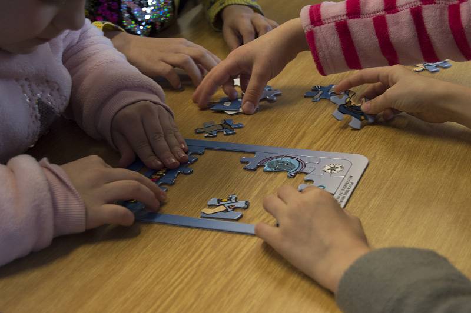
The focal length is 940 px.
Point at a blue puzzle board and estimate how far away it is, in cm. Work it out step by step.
Pixel: (271, 160)
Endpoints: (124, 203), (366, 162)
Size in the image = √((366 − 124)² + (203 − 162)²) = 245 px
Real size ≈ 22.9 cm
Depth = focal length × real size / size in the image = 940 × 22.9 / 245 = 87.9 cm
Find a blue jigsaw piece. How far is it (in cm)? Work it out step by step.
Pixel: (219, 127)
Endpoints: (195, 131), (243, 125)
Size in the image = √((243 − 195)² + (131 − 125)²) = 48 px
Real size ≈ 5.0 cm
Depth = focal length × real size / size in the image = 940 × 5.0 / 48 = 97.9 cm
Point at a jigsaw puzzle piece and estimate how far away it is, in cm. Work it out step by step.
Pixel: (281, 163)
Endpoints: (240, 161), (319, 161)
Size in the image = 319 − 240 = 79 px
Real size ≈ 7.5 cm
Depth = focal length × real size / size in the image = 940 × 7.5 / 79 = 89.2 cm
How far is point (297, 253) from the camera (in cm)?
76.6
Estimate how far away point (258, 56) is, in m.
1.021
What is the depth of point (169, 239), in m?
0.823
